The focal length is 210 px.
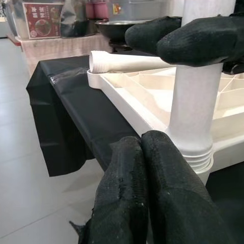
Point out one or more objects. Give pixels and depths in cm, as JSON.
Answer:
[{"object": "socket", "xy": [195, 153], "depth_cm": 19.2}]

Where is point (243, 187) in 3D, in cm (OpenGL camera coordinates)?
(13.2, -7.1, -22.0)

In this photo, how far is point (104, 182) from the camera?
0.07 meters

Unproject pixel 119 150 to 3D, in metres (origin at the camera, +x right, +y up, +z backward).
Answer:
(-0.001, -0.011, -0.082)

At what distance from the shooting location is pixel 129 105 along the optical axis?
326mm

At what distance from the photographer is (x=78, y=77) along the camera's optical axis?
1.787 feet

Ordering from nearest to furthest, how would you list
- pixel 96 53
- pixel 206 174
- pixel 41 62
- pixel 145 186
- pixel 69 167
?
pixel 145 186, pixel 206 174, pixel 96 53, pixel 41 62, pixel 69 167

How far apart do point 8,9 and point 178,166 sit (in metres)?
1.42

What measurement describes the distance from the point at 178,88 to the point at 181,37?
0.210 feet

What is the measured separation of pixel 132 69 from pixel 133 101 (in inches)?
6.74

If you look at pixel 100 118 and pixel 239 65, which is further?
pixel 100 118

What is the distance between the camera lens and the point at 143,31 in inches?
6.63

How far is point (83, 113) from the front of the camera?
1.262 ft

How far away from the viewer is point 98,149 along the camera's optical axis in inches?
11.23

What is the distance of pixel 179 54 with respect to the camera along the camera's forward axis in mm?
125

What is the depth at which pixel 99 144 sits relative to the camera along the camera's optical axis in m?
0.30

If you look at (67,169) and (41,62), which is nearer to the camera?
(41,62)
